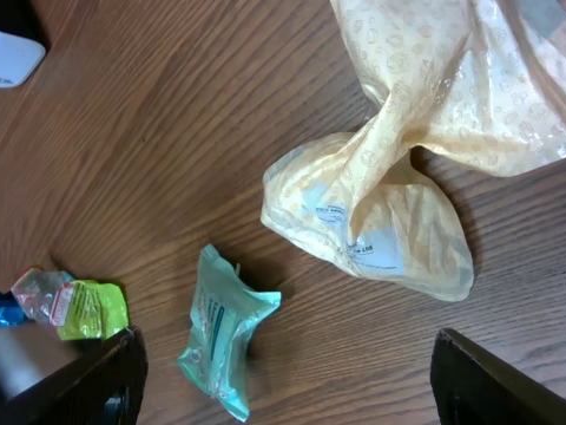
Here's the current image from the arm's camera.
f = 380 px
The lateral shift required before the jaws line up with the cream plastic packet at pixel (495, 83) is 89 mm right.
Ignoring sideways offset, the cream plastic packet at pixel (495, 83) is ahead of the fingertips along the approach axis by 99 mm.
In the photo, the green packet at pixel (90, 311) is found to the left of the gripper.
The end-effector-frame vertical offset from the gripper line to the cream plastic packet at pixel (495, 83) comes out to 53 mm up.
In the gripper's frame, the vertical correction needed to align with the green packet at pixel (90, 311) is 205 mm down.
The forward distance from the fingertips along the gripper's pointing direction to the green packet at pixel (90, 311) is 265 mm.
